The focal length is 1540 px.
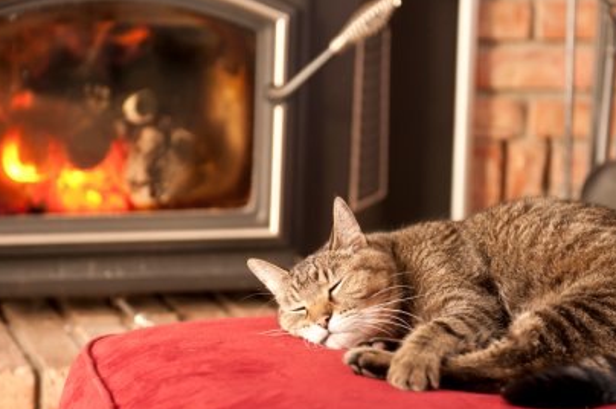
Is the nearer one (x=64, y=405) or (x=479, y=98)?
(x=64, y=405)

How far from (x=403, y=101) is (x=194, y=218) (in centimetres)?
45

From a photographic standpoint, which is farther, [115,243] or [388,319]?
[115,243]

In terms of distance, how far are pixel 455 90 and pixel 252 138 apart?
1.32ft

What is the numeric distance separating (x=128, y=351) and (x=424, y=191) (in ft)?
3.63

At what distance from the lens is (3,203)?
8.17 ft

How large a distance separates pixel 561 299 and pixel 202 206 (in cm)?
101

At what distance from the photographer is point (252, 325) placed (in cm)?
189

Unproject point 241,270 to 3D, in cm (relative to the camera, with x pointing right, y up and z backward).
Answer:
(-11, -11, -256)

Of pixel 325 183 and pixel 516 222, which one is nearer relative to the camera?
pixel 516 222

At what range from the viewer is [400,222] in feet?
9.06

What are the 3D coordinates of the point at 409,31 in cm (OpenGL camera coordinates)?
(18, 30, -270)

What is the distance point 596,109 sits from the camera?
265 cm

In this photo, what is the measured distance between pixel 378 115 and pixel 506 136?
0.92ft

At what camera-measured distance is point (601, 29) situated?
266cm

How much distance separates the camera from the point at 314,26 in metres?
2.54

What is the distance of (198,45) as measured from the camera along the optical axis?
2.53m

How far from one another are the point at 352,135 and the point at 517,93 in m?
0.37

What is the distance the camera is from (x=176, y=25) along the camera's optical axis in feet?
8.25

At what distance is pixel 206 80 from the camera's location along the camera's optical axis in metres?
2.55

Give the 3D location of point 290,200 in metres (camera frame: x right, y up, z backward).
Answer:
(-0.03, 0.01, -2.58)
